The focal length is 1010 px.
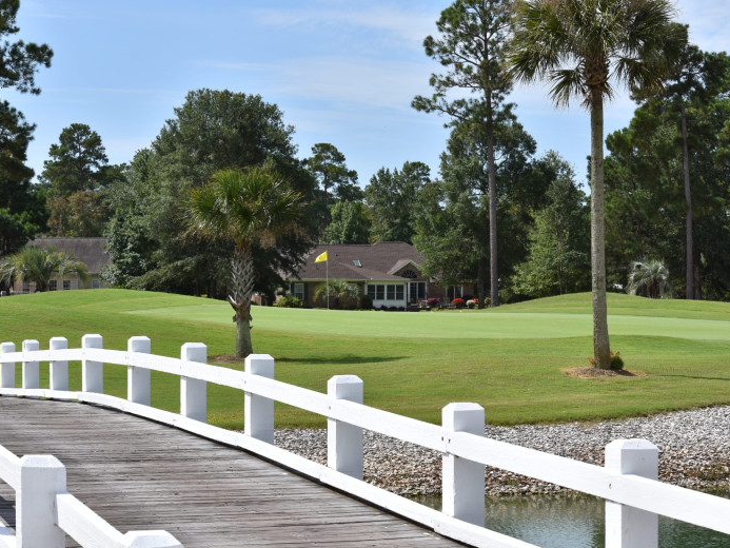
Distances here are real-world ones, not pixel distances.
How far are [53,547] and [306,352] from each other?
26.7m

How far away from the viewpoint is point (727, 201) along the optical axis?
76385mm

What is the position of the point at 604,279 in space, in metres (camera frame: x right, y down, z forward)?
(5.91, 0.14, 25.16)

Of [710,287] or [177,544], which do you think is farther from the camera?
[710,287]

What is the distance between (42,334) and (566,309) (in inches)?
1199

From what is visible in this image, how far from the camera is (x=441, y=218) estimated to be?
79.5 m

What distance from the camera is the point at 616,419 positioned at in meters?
19.3

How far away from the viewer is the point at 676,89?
63949mm

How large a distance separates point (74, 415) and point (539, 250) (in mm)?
64161

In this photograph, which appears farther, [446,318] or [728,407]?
[446,318]

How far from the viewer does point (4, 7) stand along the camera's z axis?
56587 millimetres

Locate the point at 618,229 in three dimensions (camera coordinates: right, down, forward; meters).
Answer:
(17.74, -3.13, 71.17)

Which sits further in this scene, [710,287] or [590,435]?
[710,287]

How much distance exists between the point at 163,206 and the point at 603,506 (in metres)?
53.3

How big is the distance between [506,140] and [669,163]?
13926 millimetres

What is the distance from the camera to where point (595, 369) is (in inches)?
984

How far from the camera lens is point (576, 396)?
21842 millimetres

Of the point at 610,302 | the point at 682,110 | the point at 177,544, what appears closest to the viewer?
the point at 177,544

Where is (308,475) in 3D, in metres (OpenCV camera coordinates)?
(-0.46, 1.64, 8.26)

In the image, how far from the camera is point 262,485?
797 cm

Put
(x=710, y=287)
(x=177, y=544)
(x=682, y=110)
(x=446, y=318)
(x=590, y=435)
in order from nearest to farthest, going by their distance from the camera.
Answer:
(x=177, y=544)
(x=590, y=435)
(x=446, y=318)
(x=682, y=110)
(x=710, y=287)

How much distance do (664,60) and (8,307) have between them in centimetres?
2505

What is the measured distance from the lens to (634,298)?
56.1 meters
